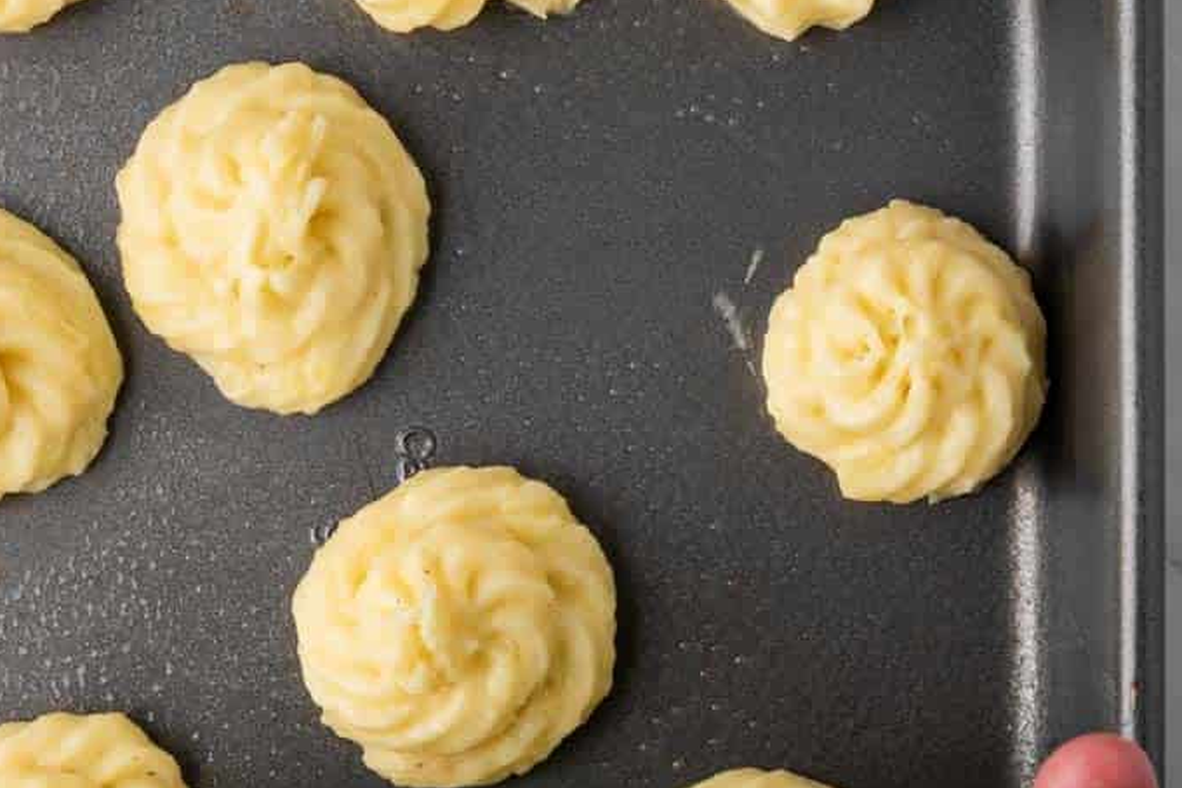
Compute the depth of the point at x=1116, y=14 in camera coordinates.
About 0.633 m.
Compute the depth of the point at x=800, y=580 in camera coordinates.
About 0.657 m.
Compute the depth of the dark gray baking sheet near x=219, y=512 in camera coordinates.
About 0.661 m.
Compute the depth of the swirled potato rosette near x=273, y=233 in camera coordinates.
About 0.635 m.
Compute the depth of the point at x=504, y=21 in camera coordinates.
About 0.661 m.
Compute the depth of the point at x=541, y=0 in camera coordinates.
About 0.656 m.
